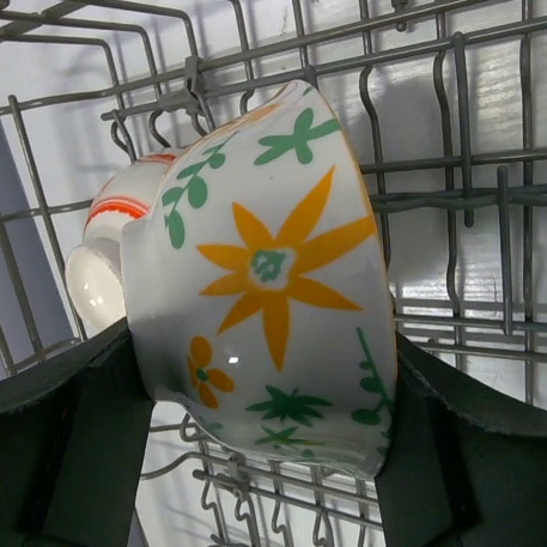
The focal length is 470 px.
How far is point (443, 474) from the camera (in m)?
0.07
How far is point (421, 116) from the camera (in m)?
0.19
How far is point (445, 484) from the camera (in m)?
0.07
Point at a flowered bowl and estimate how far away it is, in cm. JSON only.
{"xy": [257, 296], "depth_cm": 9.5}
